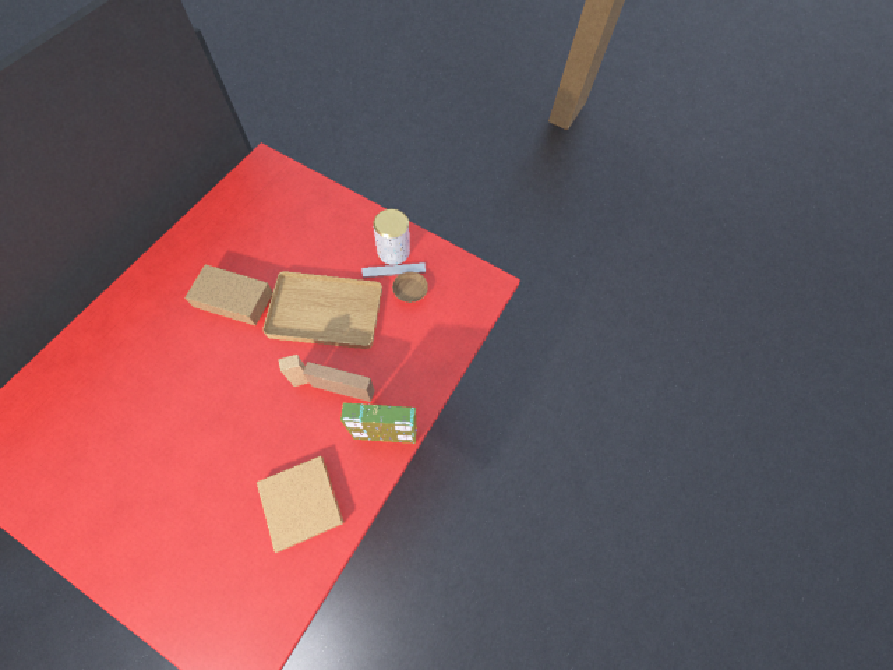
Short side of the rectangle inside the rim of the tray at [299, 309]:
5.8 inches
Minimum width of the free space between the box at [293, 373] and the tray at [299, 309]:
2.5 inches
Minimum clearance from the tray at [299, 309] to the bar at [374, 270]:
0.6 inches
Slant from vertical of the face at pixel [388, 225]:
90 degrees
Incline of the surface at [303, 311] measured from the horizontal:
0 degrees
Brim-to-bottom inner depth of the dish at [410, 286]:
0.5 inches
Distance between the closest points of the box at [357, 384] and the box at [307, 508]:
4.9 inches
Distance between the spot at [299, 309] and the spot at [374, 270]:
7.2 inches
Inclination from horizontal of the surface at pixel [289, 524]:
0 degrees
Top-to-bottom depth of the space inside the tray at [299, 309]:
0.7 inches
